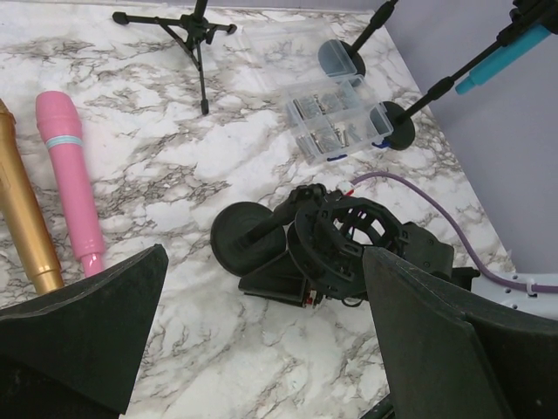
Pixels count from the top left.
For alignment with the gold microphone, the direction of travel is left.
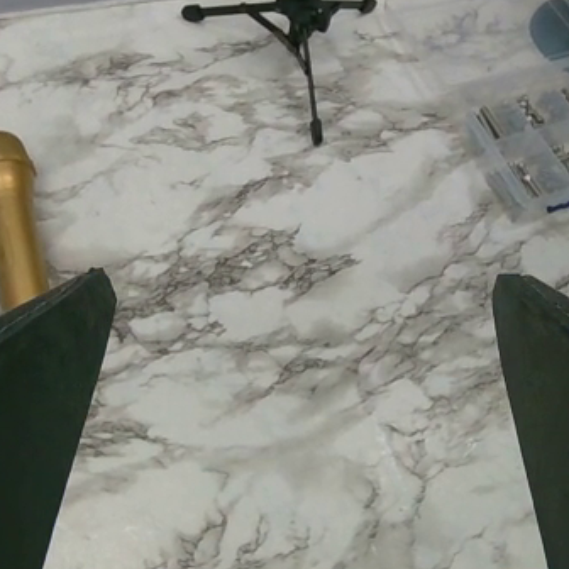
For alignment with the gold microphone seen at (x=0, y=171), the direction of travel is left.
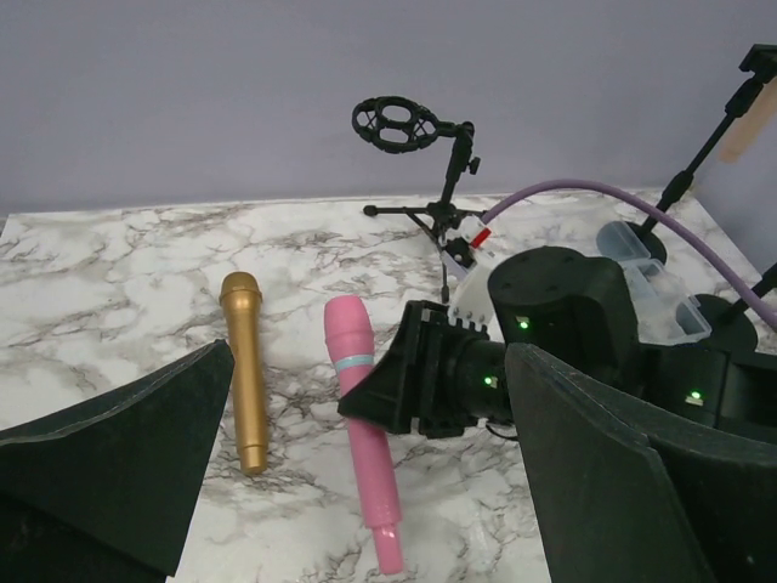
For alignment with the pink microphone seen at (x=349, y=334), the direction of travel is left.
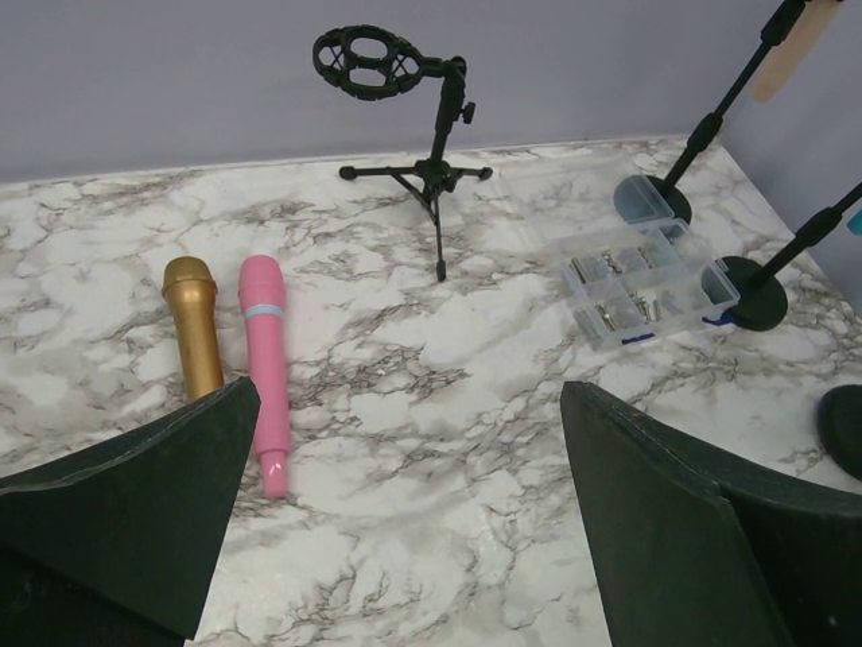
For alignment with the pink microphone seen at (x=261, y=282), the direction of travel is left.
